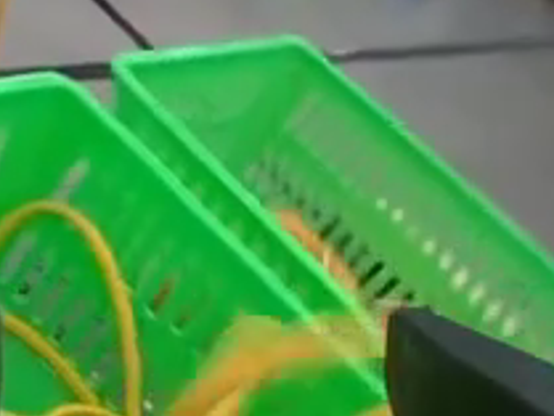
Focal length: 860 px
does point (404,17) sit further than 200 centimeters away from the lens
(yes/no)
Yes.
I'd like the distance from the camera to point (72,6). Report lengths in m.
2.685 meters.
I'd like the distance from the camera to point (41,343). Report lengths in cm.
19.9 centimeters.
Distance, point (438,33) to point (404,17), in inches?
8.9 inches.
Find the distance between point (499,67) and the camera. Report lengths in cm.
503.2 centimeters.
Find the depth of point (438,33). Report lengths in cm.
486.2 centimeters.
